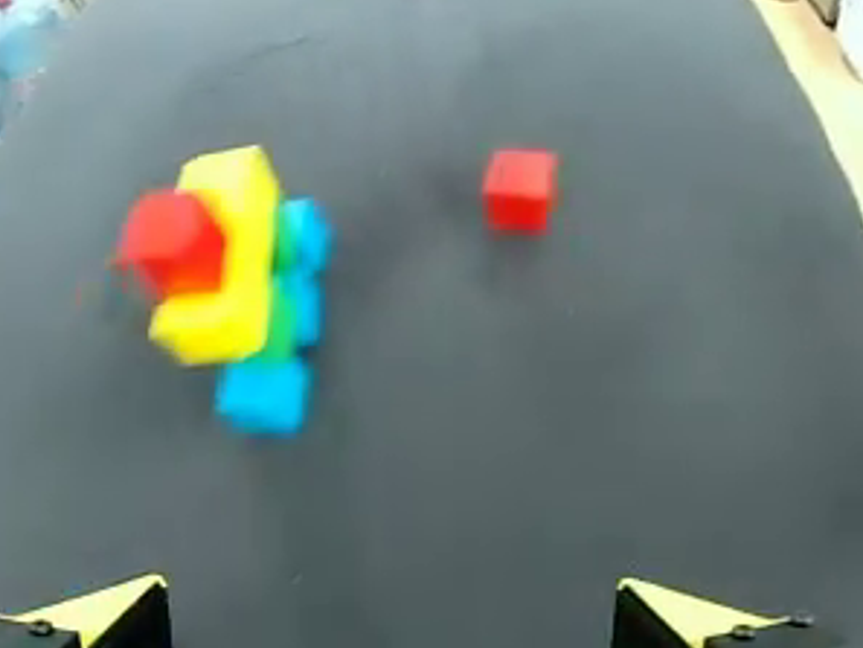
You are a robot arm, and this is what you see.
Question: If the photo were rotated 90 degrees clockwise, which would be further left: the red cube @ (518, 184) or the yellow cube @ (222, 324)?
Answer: the yellow cube

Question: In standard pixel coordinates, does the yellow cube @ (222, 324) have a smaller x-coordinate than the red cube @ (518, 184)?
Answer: yes

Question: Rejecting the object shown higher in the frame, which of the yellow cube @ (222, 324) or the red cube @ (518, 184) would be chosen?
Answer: the yellow cube

